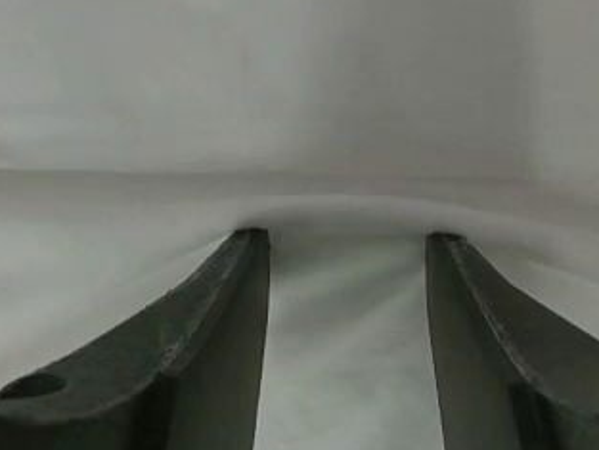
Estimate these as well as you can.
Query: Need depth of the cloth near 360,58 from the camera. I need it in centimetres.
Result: 14.1 cm
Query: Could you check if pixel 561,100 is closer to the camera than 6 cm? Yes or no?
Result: no
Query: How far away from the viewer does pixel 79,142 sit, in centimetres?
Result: 15.6 cm
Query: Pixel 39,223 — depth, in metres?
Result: 0.163 m
